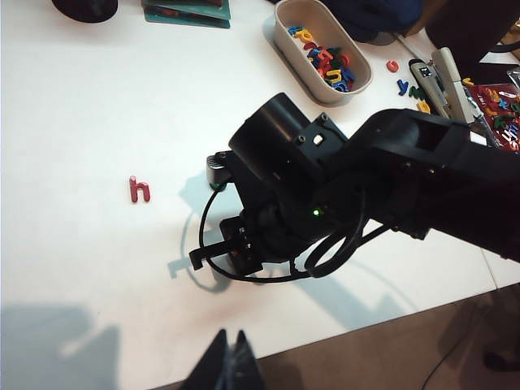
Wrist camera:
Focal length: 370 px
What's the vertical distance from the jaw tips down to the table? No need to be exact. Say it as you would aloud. three hundred twenty-eight millimetres
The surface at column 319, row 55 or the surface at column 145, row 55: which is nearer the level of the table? the surface at column 145, row 55
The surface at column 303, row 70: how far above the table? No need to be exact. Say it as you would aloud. twenty-three millimetres
